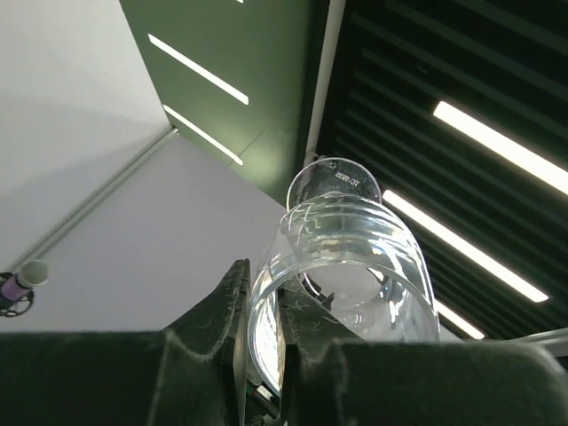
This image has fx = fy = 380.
How far back from the lens is the spot at pixel [448, 155]?
[A] 80 cm [B] 215 cm [C] 131 cm [D] 351 cm

[B]

Which is further off, the spot at pixel [459, 281] or the spot at pixel [341, 24]?
[A] the spot at pixel [341, 24] [B] the spot at pixel [459, 281]

[B]

From the spot at pixel [497, 121], how far is the spot at pixel [423, 152]?
[A] 25 cm [B] 52 cm

[B]

What's the camera depth reading for the spot at pixel [497, 121]?
[A] 183 cm [B] 360 cm

[A]

hey which is further back, the spot at pixel [188, 27] or the spot at pixel [548, 87]
[A] the spot at pixel [548, 87] [B] the spot at pixel [188, 27]

[B]

How far is the spot at pixel [188, 27] located from the spot at pixel [448, 155]?
[A] 78 cm [B] 17 cm [C] 37 cm [D] 166 cm

[D]

Report the point-to-point distance between the spot at pixel [341, 24] and the spot at pixel [548, 87].
[A] 93 cm [B] 60 cm

[A]

please estimate depth for the spot at pixel [423, 152]
[A] 142 cm [B] 375 cm [C] 231 cm

[C]

